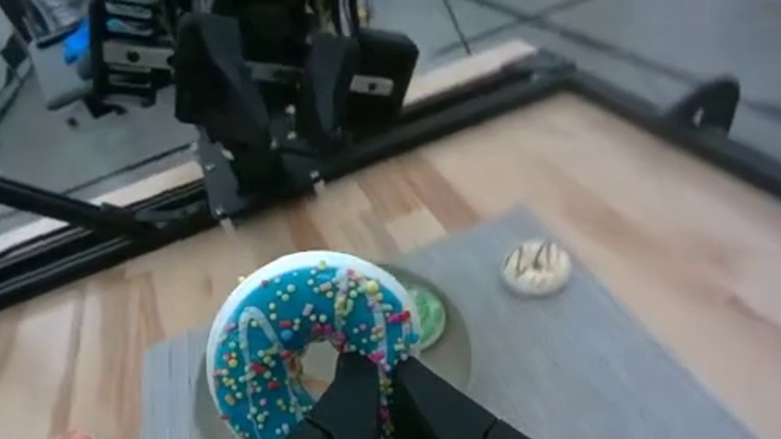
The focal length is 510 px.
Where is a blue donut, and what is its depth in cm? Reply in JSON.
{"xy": [326, 301], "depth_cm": 10.7}
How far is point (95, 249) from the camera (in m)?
0.552
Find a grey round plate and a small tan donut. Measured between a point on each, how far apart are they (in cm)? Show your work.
Grey round plate: pixel (446, 356), depth ≈ 35.0 cm
Small tan donut: pixel (537, 261), depth ≈ 38.1 cm
Difference across the image ≈ 10.0 cm
Depth difference = 38.1 - 35.0 = 3.1 cm
Total distance = √(difference across the image² + depth difference²) = √(10.0² + 3.1²) = 10.5 cm
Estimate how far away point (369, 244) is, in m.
0.472
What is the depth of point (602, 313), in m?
0.356
